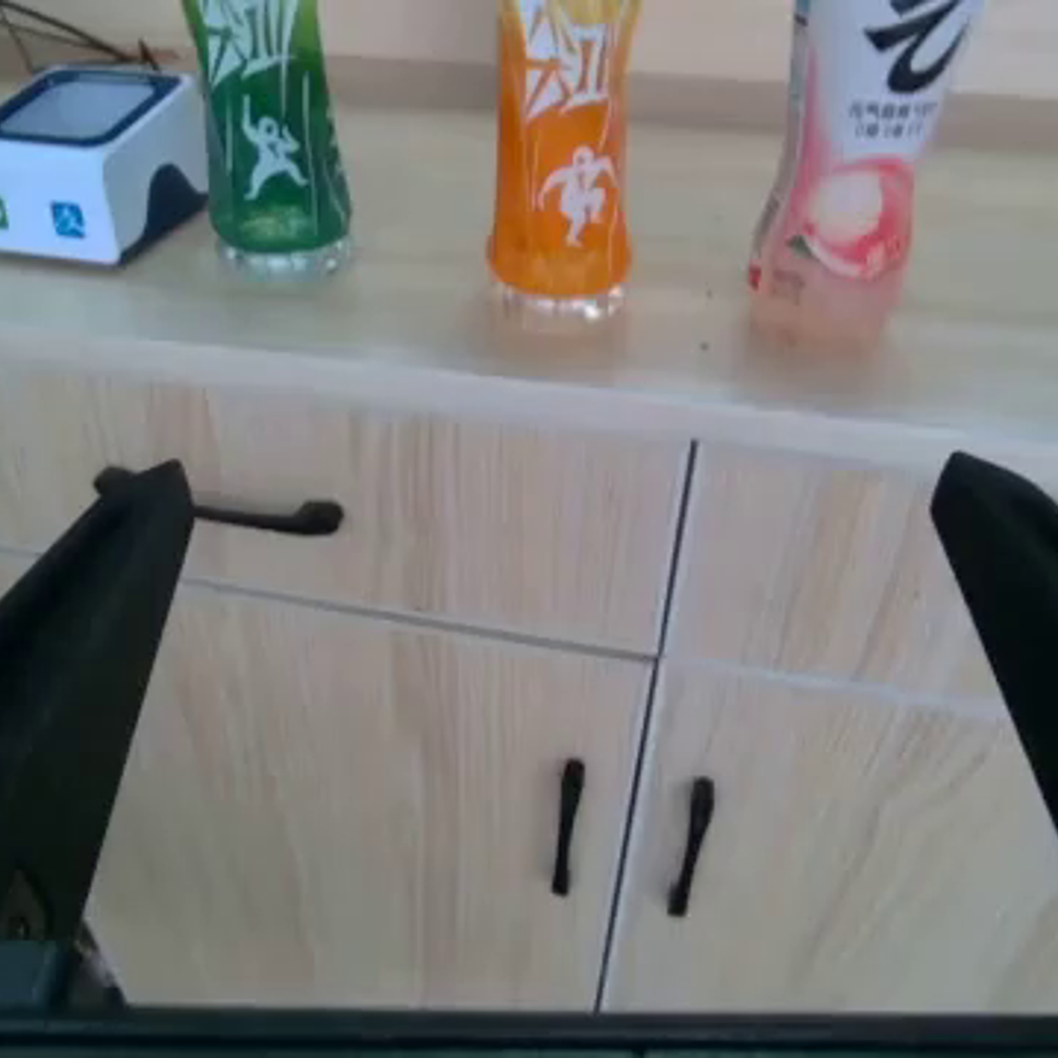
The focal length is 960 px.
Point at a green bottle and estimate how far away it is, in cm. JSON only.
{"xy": [277, 171], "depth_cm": 44.5}
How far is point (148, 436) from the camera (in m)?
0.461
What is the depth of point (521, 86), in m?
0.365
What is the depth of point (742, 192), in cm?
55.1
